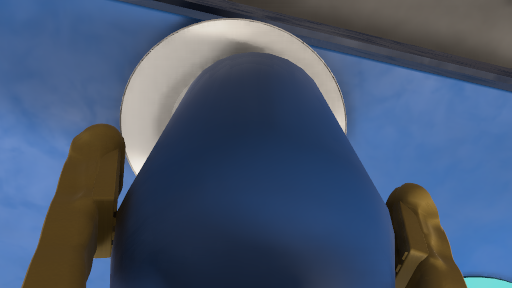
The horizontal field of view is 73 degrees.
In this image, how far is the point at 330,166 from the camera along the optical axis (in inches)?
3.53

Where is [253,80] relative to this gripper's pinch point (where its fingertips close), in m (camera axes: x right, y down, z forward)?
(-0.002, -0.042, 0.003)

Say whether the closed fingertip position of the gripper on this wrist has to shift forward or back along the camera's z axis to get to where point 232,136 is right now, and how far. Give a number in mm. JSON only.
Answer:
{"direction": "back", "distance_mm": 44}

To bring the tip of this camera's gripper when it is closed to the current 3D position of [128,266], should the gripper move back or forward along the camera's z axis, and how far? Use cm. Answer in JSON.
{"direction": "back", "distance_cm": 5.2}

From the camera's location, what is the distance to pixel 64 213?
0.084 m

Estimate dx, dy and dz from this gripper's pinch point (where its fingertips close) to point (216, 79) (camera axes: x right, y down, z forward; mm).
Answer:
(-18, -44, 17)

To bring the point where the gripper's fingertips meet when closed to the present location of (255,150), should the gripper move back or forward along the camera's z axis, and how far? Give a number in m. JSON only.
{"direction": "back", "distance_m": 0.048}

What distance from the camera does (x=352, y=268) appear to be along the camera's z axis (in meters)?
0.079

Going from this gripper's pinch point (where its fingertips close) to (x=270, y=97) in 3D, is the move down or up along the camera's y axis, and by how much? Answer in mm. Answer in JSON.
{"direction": "up", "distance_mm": 32}

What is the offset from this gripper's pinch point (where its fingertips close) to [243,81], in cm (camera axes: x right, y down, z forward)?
(-0.6, -4.1, 0.3)

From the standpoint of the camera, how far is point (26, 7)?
0.215 metres

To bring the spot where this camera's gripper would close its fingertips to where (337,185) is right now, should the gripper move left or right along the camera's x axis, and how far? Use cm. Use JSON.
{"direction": "right", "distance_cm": 2.0}

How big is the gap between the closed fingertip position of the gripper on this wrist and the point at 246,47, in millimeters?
110

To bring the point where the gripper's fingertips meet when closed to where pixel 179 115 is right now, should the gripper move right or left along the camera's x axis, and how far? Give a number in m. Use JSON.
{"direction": "left", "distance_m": 0.030}

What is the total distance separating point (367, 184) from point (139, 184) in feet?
0.208

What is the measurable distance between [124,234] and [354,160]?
0.068 metres

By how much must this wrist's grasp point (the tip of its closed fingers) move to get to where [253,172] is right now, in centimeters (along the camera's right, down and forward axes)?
(-0.1, -0.9, -5.3)

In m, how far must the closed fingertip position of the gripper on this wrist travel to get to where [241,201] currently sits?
0.059

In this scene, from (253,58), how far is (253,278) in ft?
0.410

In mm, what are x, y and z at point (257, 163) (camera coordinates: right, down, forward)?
(0, 5, 84)
